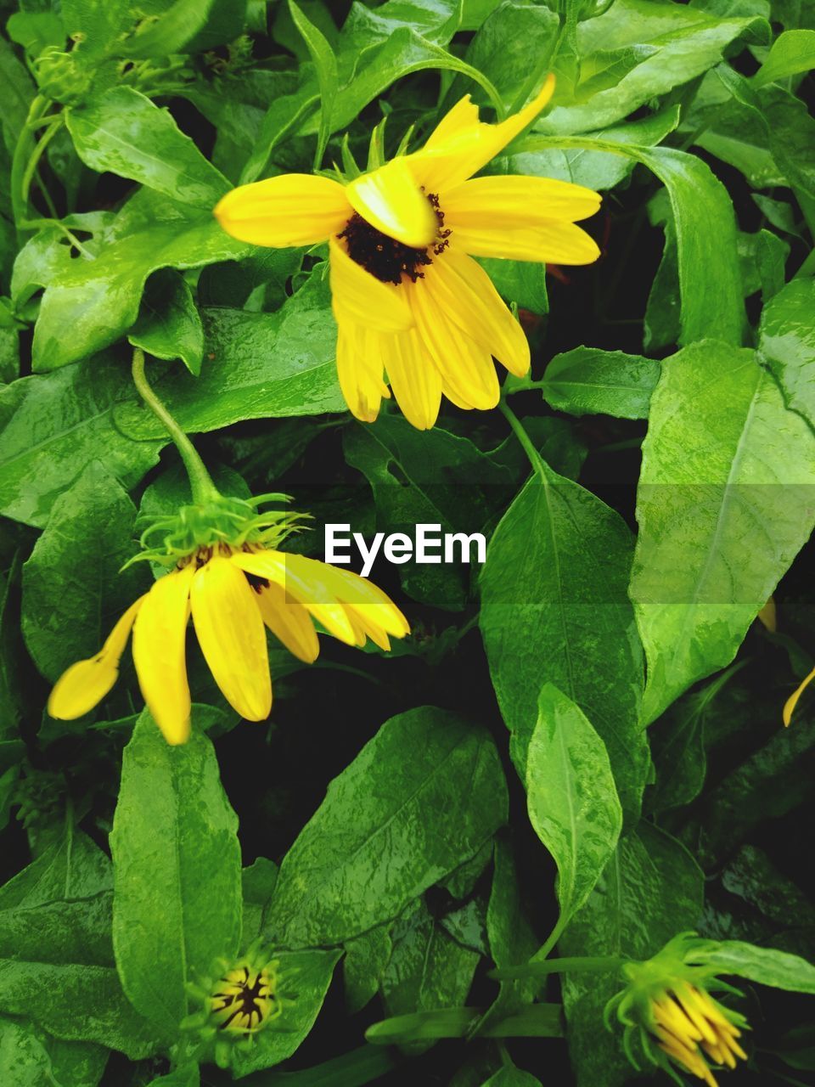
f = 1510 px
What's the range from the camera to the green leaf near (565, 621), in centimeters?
The green leaf near (565, 621) sits about 25.7 cm away.
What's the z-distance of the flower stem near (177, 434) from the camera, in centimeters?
24.4 cm, roughly.
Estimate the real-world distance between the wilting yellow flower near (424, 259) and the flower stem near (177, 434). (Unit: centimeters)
About 5.0 cm.
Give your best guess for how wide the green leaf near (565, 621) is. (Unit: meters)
Looks like 0.026 m.
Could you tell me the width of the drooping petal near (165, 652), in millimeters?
Around 7 mm across.
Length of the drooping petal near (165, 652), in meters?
It's about 0.024 m long.
